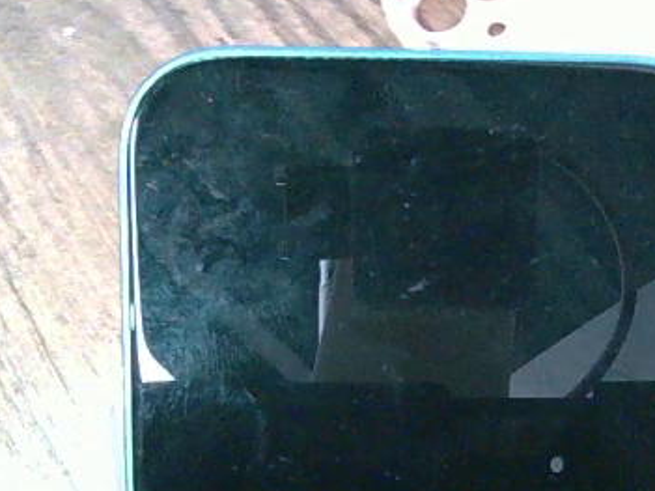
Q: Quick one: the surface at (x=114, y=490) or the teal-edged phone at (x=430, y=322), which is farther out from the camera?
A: surface at (x=114, y=490)
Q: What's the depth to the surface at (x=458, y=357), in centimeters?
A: 8.3
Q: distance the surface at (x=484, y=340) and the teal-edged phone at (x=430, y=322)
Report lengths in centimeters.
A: 0.7
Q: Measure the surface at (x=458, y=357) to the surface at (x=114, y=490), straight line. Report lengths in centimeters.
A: 14.2
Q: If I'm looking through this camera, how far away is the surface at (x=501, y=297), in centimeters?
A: 8.2
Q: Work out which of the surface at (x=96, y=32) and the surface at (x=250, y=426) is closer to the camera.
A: surface at (x=250, y=426)
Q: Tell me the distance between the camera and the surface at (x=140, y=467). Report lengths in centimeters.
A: 8.7
